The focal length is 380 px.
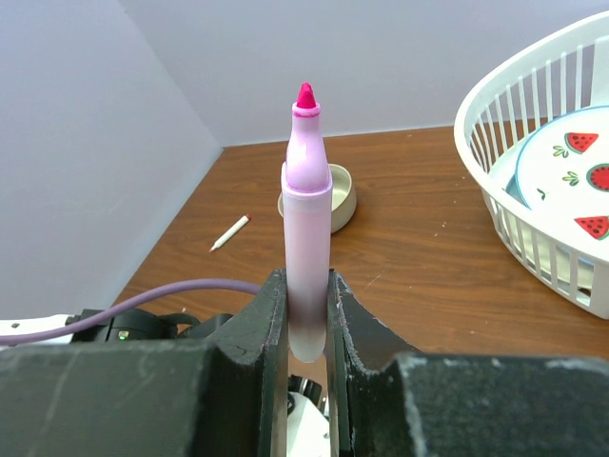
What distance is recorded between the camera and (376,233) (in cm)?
63.1

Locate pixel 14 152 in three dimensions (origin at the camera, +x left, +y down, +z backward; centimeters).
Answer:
(54.9, -15.0, -68.3)

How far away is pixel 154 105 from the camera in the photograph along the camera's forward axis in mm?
910

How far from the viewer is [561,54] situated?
51.7cm

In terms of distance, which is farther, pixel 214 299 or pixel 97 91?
pixel 97 91

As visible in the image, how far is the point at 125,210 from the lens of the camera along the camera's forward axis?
866 mm

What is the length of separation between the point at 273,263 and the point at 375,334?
61.2 centimetres

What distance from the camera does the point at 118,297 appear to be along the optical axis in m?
0.834

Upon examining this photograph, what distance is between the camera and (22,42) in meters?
0.682

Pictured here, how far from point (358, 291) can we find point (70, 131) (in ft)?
2.180

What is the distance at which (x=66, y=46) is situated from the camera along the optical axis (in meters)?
0.741

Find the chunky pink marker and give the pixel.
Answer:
[307, 219]

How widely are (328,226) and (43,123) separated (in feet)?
2.721

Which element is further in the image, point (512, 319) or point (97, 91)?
point (97, 91)

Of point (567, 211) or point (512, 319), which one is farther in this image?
point (512, 319)

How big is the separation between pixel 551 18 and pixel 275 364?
2.211 feet

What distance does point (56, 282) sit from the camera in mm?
755

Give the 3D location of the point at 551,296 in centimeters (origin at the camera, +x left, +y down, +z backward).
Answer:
(-29.2, 7.6, -45.1)
